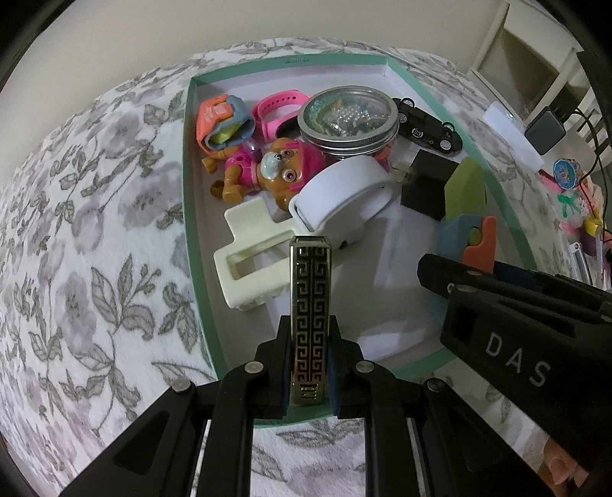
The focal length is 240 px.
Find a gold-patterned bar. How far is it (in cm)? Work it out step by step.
Position in the image: (311, 252)
Edge pixels: (291, 320), (329, 320)
Size in pixels = 329 − 291 = 38 px
Actual size ≈ 1.5 cm
Distance from the camera = focal length × actual size ÷ size in pixels = 240 × 1.5 ÷ 38 = 9.5 cm
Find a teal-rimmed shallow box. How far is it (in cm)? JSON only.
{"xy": [266, 76], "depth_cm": 19.3}
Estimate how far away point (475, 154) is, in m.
0.152
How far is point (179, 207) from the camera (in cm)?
15.3
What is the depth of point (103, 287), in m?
0.132
